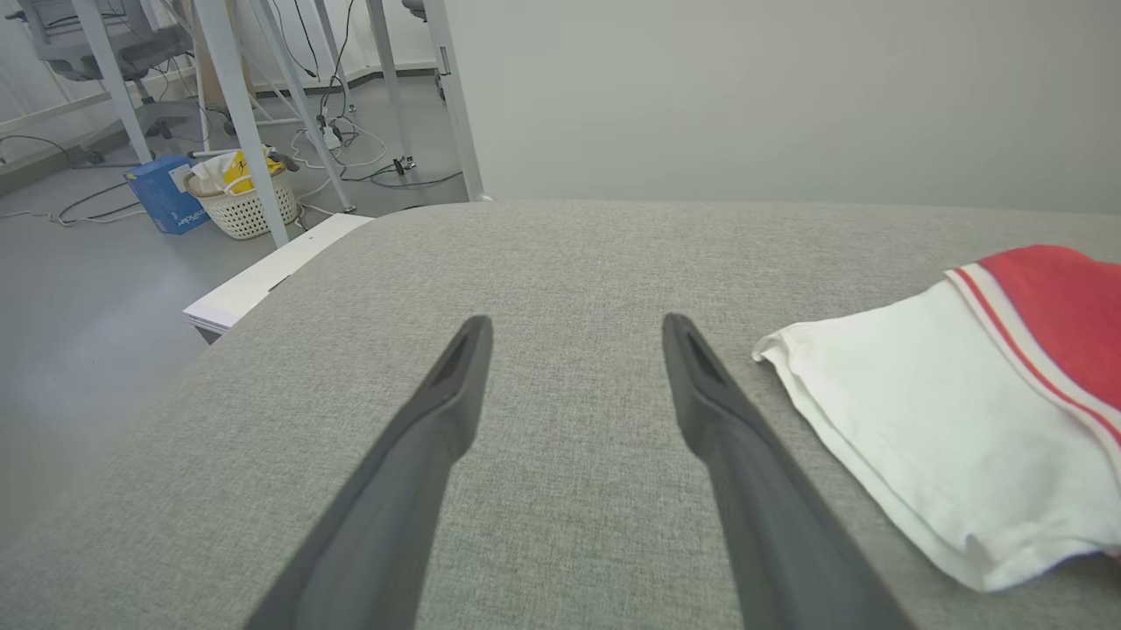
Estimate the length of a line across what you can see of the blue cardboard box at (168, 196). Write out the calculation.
Real size ≈ 22.0 cm
Endpoints: (154, 160), (183, 233)
Size in the image = sqrt((183 - 154)^2 + (233 - 160)^2) = 79 px
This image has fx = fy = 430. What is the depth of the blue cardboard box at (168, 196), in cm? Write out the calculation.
Distance = focal length * real size / size in the image = 430 * 22.0 / 79 = 119.7 cm
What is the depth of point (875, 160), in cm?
51.1
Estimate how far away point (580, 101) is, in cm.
55.6
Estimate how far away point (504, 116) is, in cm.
59.5
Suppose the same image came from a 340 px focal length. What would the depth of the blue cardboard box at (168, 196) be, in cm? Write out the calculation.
Distance = focal length * real size / size in the image = 340 * 22.0 / 79 = 94.7 cm
